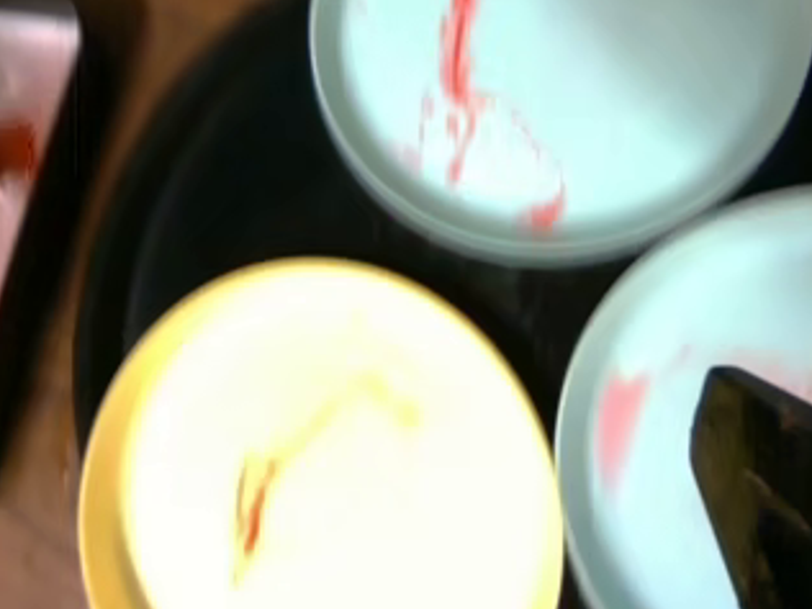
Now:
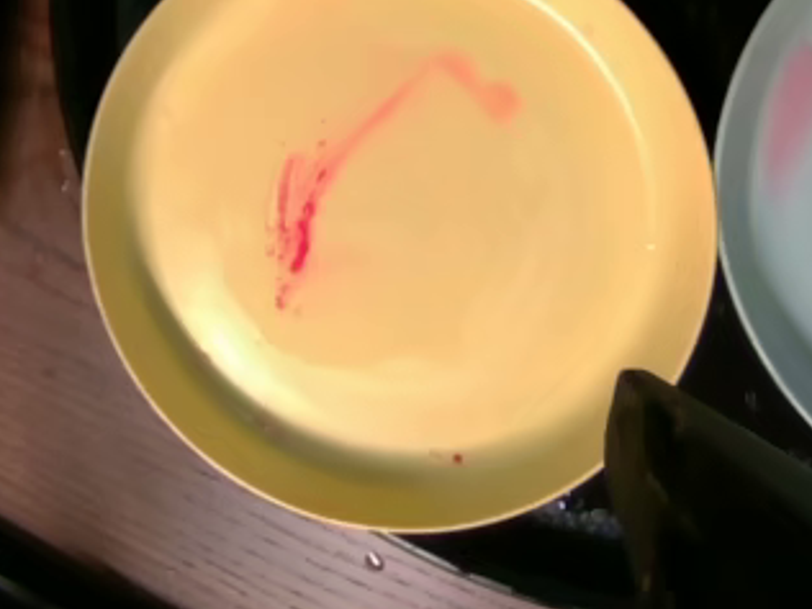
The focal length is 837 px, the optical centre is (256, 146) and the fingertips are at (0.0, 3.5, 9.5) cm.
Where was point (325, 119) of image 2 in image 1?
[277, 425]
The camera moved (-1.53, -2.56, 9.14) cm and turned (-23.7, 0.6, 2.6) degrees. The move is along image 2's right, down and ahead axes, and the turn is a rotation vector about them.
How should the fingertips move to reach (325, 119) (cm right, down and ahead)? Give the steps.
In image 1: (277, 425)
Lens distortion: small
Without the rotation = (277, 425) rotated by (23.7, -0.6, -2.6) degrees = (272, 68)
Parallax in x = 272 - 325 = -53 px
Pixels from centre = 272 - 256 = 16 px
Depth = (focal length · move right - pixels from centre · move ahead) / parallax = (837 · (-1.53) - 16 · 9.14) / (-53) = (-1280.61 - 146.24) / (-53) = -1426.85 / (-53) = 26.9 cm
Right of the camera = (x - centre x) · depth / focal length = (325 - 256) · 26.9 / 837 = 2.2 cm
Down from the camera = (y - centre y) · depth / focal length = (119 - 146) · 26.9 / 837 = -0.9 cm
Offset = (right, down, depth) - fingertips = (2.2, -0.9, 26.9) - (0.0, 3.5, 9.5) = (2.2, -4.4, 17.4) cm
Would the fingertips close on that exact spot? no
